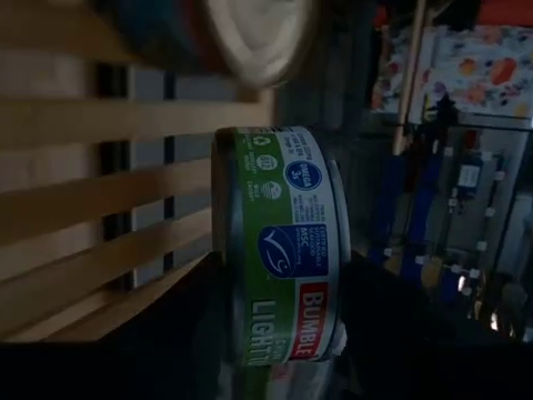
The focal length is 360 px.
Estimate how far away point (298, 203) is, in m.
0.095
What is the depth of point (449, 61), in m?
3.145
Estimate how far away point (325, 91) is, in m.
2.672
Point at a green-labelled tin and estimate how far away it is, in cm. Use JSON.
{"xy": [281, 226], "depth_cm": 9.2}
